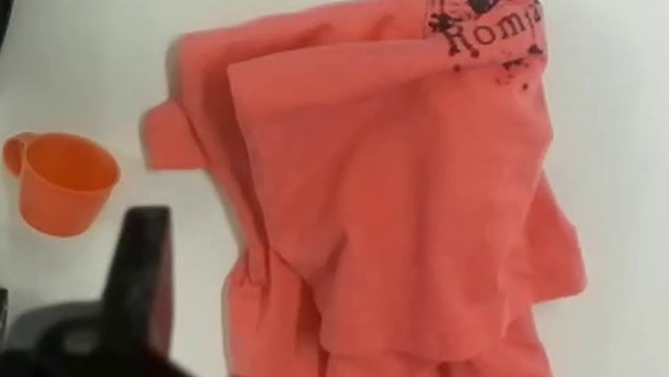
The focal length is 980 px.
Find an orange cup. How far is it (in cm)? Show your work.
Position in the image: (62, 168)
Opposite edges: (20, 185), (114, 185)
Apparent size = 114 - 20 = 94 px
Real size: about 5.7 cm
Depth = focal length * real size / apparent size = 980 * 5.7 / 94 = 59.4 cm
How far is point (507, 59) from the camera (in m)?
0.518
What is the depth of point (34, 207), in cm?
57.2
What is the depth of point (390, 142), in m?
0.544
